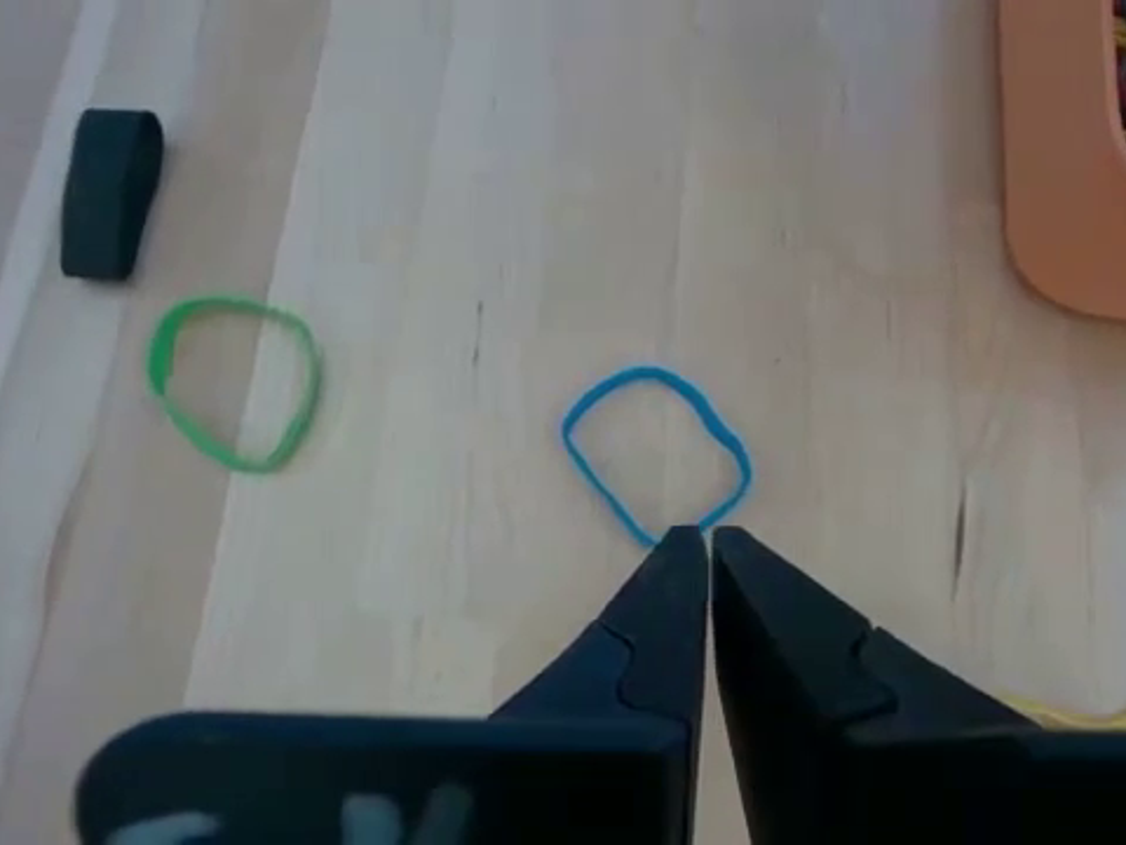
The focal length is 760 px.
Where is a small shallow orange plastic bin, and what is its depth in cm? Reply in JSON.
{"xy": [1124, 254], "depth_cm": 21.4}
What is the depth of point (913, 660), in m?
0.067
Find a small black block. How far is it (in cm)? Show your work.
Pixel: (118, 137)
Opposite edges: (94, 278), (125, 112)
Apparent span = √((125 − 94)² + (278 − 112)²) = 169 px
True span ≈ 5.8 cm
Depth = focal length × true span ÷ apparent span = 760 × 5.8 ÷ 169 = 26.1 cm
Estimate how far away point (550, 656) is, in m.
0.231
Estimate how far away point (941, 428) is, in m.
0.251
